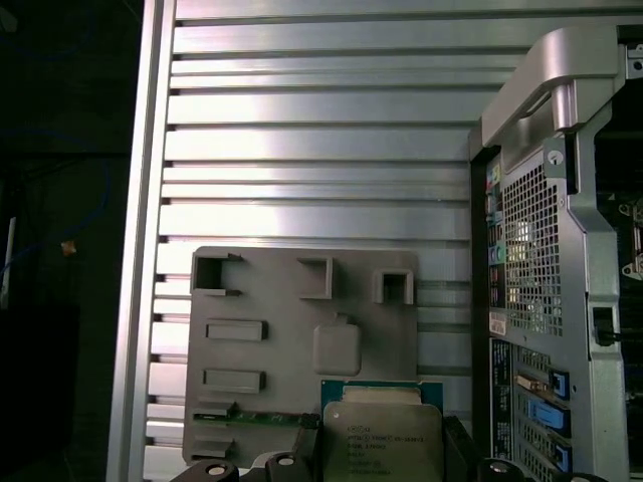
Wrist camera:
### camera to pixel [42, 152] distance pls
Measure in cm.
~131.4 centimeters

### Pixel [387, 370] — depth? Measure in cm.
~36.5 centimeters

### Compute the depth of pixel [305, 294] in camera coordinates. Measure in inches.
~14.9 inches

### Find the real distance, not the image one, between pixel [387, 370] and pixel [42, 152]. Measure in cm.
~143.5 centimeters

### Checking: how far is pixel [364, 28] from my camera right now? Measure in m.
~0.406 meters

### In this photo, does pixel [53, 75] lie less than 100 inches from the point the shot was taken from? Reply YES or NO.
YES

